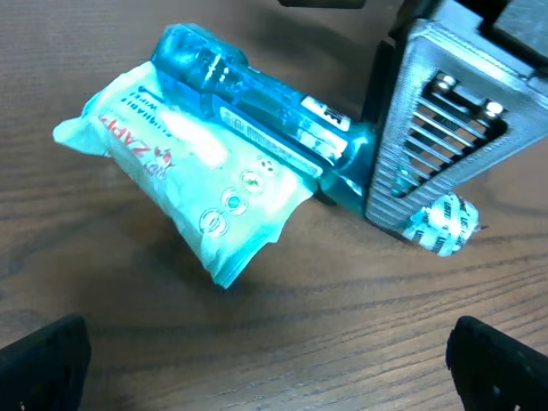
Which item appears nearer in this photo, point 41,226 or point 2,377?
point 2,377

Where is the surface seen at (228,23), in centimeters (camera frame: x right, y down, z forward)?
(-3.3, -13.2, 26.8)

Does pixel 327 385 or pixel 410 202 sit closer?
pixel 410 202

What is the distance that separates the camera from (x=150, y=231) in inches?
7.87

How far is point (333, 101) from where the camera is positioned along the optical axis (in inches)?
10.19

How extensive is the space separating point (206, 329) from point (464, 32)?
0.547 ft

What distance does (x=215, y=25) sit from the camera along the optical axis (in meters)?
0.264

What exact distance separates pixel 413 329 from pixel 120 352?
0.156m

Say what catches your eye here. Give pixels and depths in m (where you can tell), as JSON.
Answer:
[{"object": "small white-and-teal knob", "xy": [441, 223], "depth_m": 0.174}, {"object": "teal pouch", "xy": [188, 182]}]

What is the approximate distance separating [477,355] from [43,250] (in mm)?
193

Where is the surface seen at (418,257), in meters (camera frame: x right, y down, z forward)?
(0.087, 0.032, 0.226)

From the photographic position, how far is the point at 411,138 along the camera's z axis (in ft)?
0.478

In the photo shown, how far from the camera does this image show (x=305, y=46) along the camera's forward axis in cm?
27.3

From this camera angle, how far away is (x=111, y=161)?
21.0 centimetres

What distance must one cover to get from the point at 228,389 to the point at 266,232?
8.0 centimetres

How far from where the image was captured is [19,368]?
0.230 feet

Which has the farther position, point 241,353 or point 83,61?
point 83,61

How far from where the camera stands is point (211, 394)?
0.176 m
